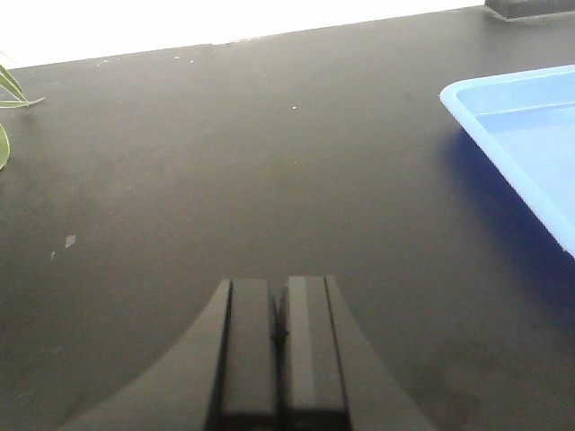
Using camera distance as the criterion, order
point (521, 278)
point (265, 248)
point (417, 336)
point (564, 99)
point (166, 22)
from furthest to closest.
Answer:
point (166, 22) > point (564, 99) > point (265, 248) > point (521, 278) > point (417, 336)

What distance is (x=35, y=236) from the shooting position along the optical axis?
1.206ft

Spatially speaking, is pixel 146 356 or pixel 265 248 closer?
pixel 146 356

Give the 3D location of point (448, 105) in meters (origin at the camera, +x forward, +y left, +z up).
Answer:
(0.397, -0.152, 0.081)

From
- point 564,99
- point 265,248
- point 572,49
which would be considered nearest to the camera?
point 265,248

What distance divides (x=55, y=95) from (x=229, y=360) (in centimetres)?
64.9

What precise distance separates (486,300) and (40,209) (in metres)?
0.365

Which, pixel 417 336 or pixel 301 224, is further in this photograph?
pixel 301 224

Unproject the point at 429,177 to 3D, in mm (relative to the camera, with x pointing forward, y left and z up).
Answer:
(361, -123, 15)

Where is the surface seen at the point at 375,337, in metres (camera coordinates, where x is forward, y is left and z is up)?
(0.248, -0.054, -0.079)

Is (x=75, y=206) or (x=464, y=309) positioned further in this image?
(x=75, y=206)

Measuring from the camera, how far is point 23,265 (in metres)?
0.339

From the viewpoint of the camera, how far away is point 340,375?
7.7 centimetres

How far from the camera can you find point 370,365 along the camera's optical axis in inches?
3.13

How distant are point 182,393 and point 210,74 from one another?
597mm

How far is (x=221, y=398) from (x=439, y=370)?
187mm

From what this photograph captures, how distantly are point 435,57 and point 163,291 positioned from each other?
1.505 feet

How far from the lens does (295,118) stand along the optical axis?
1.578ft

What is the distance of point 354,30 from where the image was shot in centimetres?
70.7

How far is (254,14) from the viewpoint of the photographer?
730mm

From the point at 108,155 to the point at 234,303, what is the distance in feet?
1.346

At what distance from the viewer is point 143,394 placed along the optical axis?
0.227 feet

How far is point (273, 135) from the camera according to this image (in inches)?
18.03
